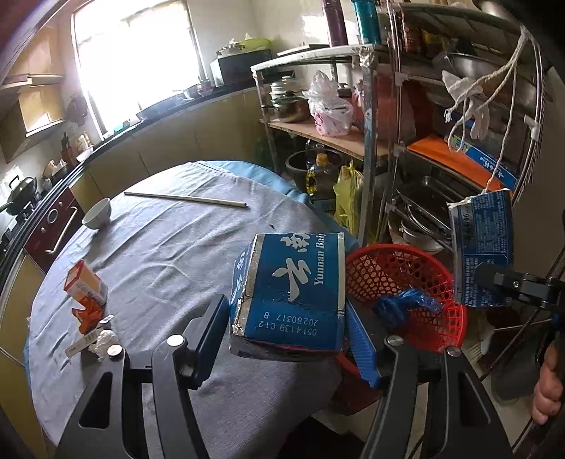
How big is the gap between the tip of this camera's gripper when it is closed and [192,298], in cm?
19.5

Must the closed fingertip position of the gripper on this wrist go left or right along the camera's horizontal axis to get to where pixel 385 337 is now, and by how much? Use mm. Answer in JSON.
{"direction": "right", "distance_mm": 43}

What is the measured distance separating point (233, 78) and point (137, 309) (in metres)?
1.705

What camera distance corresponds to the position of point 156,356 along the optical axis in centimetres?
6.2

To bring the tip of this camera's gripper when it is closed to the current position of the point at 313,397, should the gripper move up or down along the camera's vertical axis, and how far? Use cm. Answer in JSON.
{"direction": "down", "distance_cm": 14.5}

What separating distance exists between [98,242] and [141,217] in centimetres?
16.3

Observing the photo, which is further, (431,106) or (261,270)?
(431,106)

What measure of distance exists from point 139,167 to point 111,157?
0.834 feet

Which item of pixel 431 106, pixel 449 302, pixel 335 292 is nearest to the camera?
pixel 335 292

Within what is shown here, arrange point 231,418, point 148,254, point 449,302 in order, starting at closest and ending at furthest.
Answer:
point 231,418, point 449,302, point 148,254

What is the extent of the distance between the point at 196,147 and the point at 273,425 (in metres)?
1.603

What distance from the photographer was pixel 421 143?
420 mm

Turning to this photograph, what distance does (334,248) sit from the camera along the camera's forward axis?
4.81 inches

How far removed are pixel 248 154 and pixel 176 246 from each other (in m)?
1.385

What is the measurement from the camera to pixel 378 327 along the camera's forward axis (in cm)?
8.3

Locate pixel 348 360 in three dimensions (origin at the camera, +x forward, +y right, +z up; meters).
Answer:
(0.234, 0.082, -0.147)

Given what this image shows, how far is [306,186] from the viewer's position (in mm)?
963

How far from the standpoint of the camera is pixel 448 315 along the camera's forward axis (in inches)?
10.49

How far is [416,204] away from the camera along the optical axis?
0.494 metres

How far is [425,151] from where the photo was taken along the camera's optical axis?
38.8 centimetres

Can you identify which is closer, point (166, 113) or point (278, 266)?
point (278, 266)

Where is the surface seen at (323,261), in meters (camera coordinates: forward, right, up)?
(0.117, 0.023, -0.010)

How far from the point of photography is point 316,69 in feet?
3.493

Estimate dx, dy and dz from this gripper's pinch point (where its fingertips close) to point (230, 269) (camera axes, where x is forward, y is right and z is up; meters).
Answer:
(0.171, -0.073, -0.004)

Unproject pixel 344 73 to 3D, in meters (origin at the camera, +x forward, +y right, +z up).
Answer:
(0.889, 0.343, 0.932)

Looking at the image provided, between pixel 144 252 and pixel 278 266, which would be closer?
pixel 278 266

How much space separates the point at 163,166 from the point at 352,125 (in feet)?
4.282
